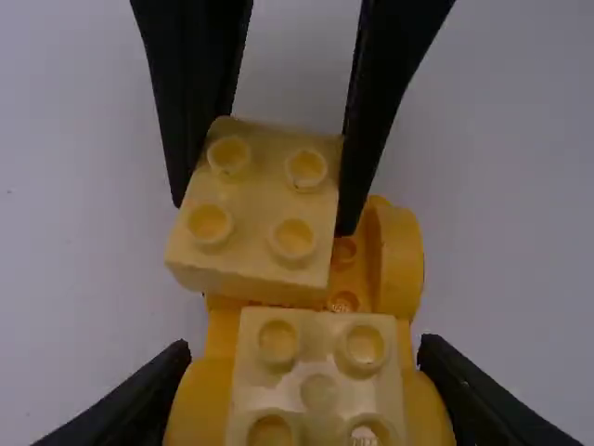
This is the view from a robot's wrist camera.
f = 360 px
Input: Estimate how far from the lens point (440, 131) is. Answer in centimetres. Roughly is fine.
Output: About 17 cm
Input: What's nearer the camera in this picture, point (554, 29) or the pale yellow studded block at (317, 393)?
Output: The pale yellow studded block at (317, 393)
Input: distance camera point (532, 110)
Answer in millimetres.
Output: About 182 mm
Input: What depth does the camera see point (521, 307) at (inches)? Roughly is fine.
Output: About 5 in
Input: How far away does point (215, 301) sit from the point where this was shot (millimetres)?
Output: About 86 mm
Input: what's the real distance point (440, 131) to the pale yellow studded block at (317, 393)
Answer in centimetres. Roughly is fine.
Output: About 14 cm
